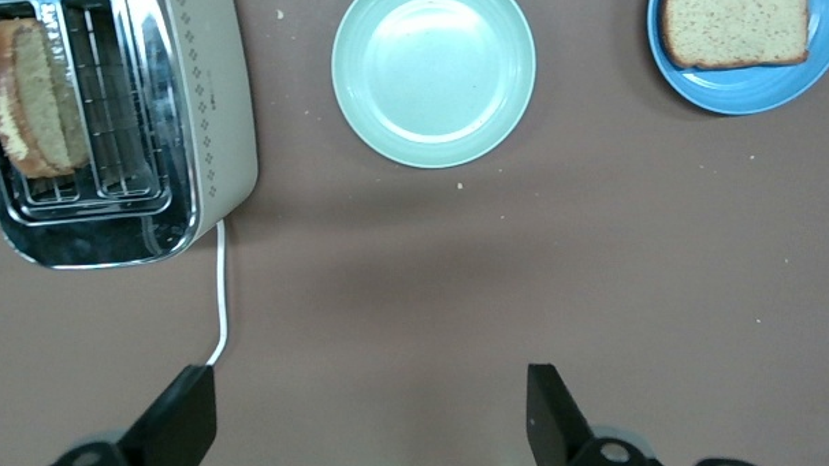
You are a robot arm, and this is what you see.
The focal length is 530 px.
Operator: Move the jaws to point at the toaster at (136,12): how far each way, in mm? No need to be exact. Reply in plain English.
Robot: I'd say 173 mm left and 155 mm up.
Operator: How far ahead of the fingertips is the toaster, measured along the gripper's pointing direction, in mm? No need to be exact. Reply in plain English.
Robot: 206 mm in the pointing direction.
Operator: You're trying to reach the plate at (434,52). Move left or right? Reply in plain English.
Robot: Right, no doubt.
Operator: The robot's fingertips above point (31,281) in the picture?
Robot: No.
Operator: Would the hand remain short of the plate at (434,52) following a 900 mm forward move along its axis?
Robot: No.
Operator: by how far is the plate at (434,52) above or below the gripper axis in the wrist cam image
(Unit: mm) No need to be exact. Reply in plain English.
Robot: Move 152 mm up.
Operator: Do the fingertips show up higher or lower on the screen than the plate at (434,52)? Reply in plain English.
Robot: The fingertips are lower in the photo.
